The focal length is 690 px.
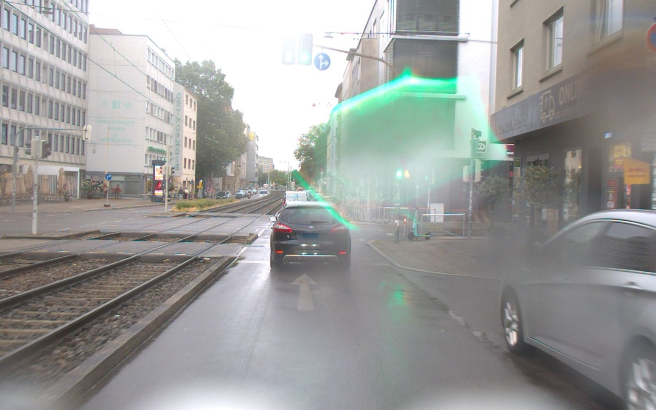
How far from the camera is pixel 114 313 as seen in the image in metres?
9.75

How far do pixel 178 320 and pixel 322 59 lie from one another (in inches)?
632

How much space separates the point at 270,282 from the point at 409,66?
3529 centimetres

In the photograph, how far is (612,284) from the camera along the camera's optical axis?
200 inches

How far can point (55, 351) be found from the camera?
7.22 meters

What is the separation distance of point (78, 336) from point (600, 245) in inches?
228

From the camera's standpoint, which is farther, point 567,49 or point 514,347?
point 567,49

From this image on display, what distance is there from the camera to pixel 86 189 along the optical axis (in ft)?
254

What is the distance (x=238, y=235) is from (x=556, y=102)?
46.2ft

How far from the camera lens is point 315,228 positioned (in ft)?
46.6

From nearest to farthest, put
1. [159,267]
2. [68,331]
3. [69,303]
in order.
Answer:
[68,331]
[69,303]
[159,267]

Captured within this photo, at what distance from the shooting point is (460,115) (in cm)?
4140

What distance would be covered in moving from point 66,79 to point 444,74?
49852mm

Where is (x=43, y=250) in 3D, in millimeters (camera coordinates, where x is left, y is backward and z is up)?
(7571, -18155, -1157)

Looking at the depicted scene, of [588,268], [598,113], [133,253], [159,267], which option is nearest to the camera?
[588,268]

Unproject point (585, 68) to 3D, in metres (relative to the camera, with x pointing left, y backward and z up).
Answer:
(-6.06, -16.12, 3.04)

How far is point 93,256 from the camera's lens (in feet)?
58.0

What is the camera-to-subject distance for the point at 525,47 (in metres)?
21.5

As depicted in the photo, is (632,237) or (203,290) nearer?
(632,237)

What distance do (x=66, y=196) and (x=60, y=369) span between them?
64.9 meters

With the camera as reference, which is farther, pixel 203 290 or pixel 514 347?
pixel 203 290

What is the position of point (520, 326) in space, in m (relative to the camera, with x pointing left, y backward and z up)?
(-1.99, -7.11, -1.20)

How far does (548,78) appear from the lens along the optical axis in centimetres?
1899
